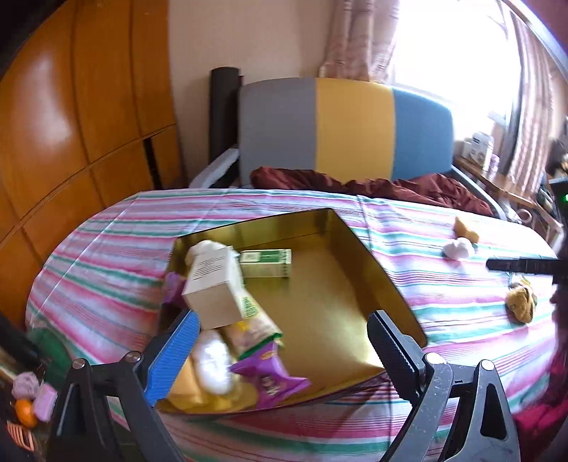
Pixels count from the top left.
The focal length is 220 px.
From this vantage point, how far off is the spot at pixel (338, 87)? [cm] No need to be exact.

Roughly 78 cm

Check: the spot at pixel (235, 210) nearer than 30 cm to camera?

No

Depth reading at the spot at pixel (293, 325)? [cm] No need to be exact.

Roughly 26 cm

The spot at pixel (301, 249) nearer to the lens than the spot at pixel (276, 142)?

Yes

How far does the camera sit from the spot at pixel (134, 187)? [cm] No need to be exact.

Roughly 85 cm

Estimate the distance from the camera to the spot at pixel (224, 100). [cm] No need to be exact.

Roughly 91 cm

